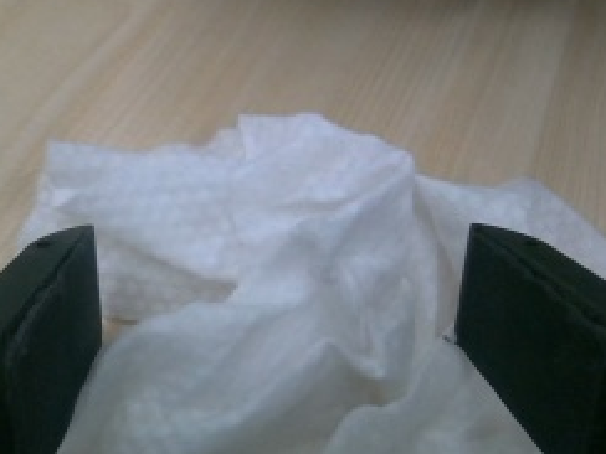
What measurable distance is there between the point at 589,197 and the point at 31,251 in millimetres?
148

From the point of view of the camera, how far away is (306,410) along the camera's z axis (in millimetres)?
98

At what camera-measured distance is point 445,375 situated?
106 mm

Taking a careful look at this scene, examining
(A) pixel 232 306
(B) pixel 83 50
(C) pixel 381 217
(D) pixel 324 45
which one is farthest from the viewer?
(D) pixel 324 45

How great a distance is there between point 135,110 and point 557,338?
11.2cm

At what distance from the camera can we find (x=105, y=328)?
98 mm

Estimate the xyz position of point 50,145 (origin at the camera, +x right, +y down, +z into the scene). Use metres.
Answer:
(-0.063, -0.021, 0.128)

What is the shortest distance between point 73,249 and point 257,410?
42 millimetres

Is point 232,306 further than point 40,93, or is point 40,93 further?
point 40,93

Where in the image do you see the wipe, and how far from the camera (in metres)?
(281, 199), 0.117 metres

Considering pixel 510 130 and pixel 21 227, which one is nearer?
pixel 21 227

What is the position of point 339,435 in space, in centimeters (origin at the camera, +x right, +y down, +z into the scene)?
(0.6, 3.7, 9.8)

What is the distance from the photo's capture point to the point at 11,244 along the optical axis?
116mm

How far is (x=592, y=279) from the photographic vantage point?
0.270 feet

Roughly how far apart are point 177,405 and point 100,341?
1.9 centimetres

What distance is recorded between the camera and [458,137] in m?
0.162

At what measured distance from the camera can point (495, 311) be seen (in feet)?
0.298

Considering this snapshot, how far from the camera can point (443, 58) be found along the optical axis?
0.578ft
